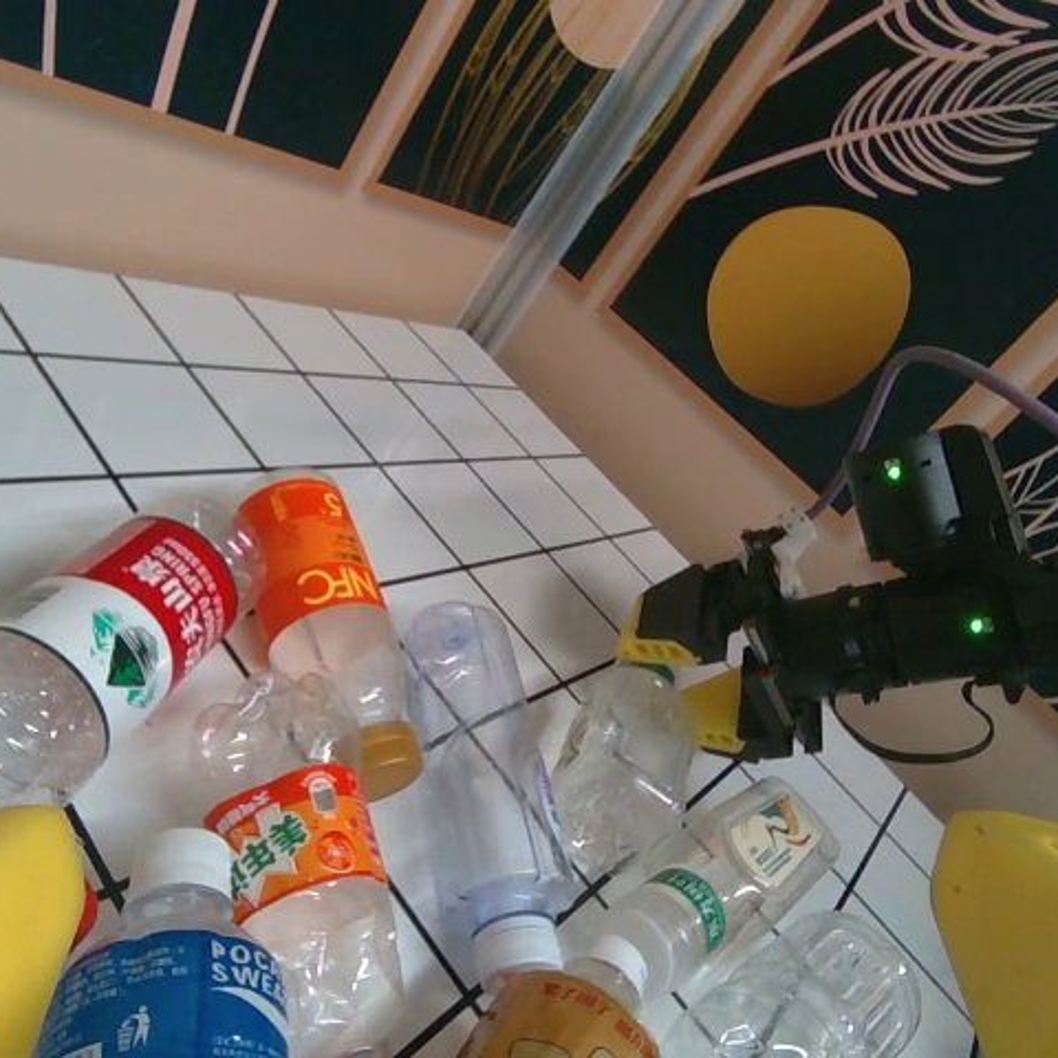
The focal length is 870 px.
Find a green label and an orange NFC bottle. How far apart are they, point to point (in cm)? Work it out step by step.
Green label: at (686, 882), depth: about 38.7 cm
Orange NFC bottle: at (325, 618), depth: about 37.9 cm
Gap in the image plane: about 19.9 cm
Depth gap = 38.7 - 37.9 = 0.8 cm
Straight-line distance = sqrt(gap in the image plane^2 + depth gap^2) = sqrt(19.9^2 + 0.8^2) = 19.9 cm
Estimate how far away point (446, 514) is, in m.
0.61
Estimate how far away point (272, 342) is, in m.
0.65
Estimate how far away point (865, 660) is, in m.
0.44
